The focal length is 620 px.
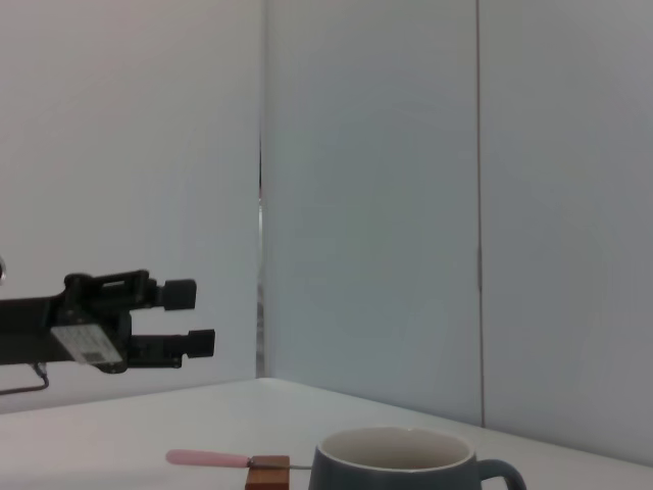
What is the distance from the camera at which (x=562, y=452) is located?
2.048 ft

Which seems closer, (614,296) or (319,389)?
(614,296)

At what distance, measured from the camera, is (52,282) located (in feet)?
2.588

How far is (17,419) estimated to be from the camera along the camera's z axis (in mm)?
715

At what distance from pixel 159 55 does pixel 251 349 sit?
0.467 m

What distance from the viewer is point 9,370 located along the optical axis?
2.475ft

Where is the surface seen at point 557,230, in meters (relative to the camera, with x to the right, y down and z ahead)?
(0.237, -0.017, 0.657)

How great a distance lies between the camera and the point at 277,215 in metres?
1.001

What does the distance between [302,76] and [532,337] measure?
21.03 inches

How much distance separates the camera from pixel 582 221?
638 mm

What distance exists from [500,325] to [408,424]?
15.7 cm

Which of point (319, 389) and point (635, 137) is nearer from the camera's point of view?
point (635, 137)

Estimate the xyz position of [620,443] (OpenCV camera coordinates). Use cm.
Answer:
(27.8, 19.1, 60.4)

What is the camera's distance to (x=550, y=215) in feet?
2.175

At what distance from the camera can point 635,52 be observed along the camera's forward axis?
1.987ft

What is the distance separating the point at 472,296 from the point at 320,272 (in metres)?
0.265

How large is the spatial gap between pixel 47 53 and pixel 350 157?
41.4cm

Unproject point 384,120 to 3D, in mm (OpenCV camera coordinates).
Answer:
(69, -170, 838)

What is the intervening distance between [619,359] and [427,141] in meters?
0.342

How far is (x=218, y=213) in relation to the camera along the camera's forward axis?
3.138 feet
